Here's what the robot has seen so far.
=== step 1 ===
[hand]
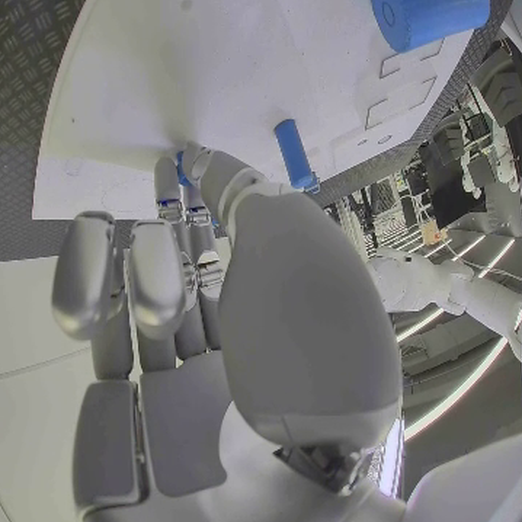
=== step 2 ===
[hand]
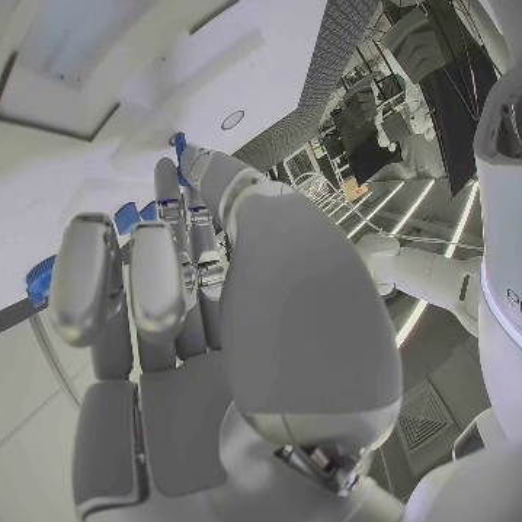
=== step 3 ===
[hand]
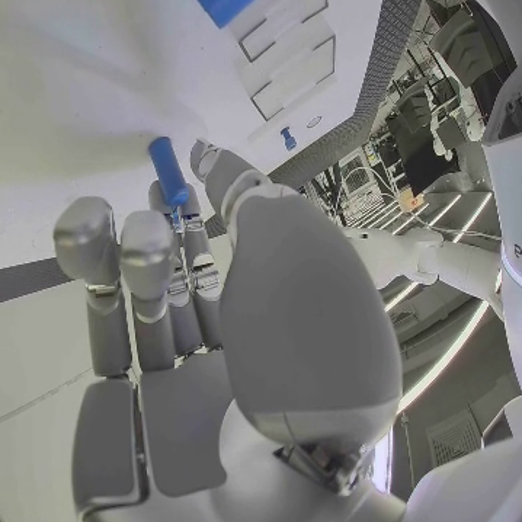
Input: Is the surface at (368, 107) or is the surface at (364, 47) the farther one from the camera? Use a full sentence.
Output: Ranking the surface at (368, 107) and the surface at (364, 47) by depth, the farther comes out as the surface at (368, 107).
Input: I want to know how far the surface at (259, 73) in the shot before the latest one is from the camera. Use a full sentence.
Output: The range from the camera to the surface at (259, 73) in the shot before the latest one is 10.4 cm.
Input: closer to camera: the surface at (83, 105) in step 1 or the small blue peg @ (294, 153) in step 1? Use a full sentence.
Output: Checking the surface at (83, 105) in step 1 against the small blue peg @ (294, 153) in step 1, the one with less depth is the surface at (83, 105) in step 1.
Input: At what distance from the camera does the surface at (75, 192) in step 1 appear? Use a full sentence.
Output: The surface at (75, 192) in step 1 appears at a camera distance of 10.6 cm.
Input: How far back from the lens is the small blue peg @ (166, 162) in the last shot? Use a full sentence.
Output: The small blue peg @ (166, 162) in the last shot is at a depth of 11.3 cm.
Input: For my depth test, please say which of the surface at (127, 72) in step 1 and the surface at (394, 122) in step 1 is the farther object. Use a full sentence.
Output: Measured from the camera, the farther of the surface at (127, 72) in step 1 and the surface at (394, 122) in step 1 is the surface at (394, 122) in step 1.
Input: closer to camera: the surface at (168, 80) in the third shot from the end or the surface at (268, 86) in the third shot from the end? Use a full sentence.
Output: Out of the surface at (168, 80) in the third shot from the end and the surface at (268, 86) in the third shot from the end, closest to the camera is the surface at (168, 80) in the third shot from the end.
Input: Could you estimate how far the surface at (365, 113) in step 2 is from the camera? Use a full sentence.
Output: The estimated depth of the surface at (365, 113) in step 2 from the camera is 178.9 cm.
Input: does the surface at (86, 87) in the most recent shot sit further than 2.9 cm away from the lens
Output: yes
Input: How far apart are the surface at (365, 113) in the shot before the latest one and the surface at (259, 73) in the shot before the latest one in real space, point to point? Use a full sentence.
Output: The surface at (365, 113) in the shot before the latest one and the surface at (259, 73) in the shot before the latest one sit about 240.0 cm from each other.
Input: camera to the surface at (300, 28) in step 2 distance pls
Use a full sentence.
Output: The estimated depth of the surface at (300, 28) in step 2 from the camera is 8.2 cm.
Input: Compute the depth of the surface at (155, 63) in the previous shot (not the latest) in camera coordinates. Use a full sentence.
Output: Seen from the camera, the surface at (155, 63) in the previous shot (not the latest) lies at a depth of 5.3 cm.
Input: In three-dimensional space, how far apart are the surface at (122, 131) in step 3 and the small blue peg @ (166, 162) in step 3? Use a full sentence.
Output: The actual distance between the surface at (122, 131) in step 3 and the small blue peg @ (166, 162) in step 3 is close to 3.5 cm.
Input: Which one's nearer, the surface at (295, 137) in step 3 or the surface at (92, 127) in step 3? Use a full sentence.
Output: For the surface at (295, 137) in step 3 versus the surface at (92, 127) in step 3, closer to the camera is the surface at (92, 127) in step 3.
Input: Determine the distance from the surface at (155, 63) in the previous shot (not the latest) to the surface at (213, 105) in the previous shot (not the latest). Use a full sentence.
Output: As the crow flies, the surface at (155, 63) in the previous shot (not the latest) to the surface at (213, 105) in the previous shot (not the latest) is 5.9 cm.
